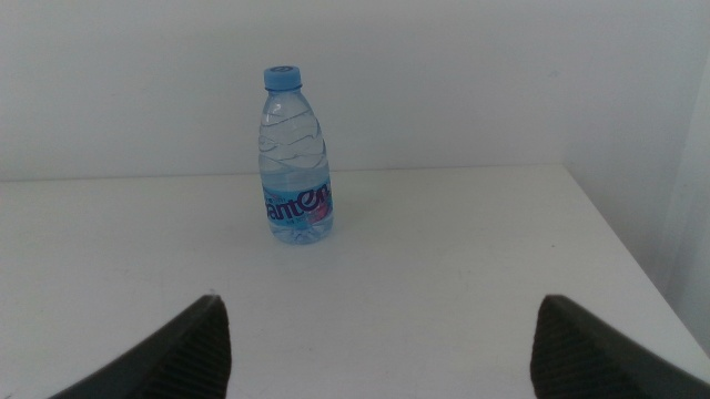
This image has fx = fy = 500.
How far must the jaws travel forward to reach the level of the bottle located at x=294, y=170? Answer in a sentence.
Projected onto the approach axis, the distance from the fingertips to the bottle located at x=294, y=170 comes to 0.340 meters.
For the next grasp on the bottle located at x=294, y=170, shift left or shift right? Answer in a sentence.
In the photo, the bottle located at x=294, y=170 is found to the left of the gripper.
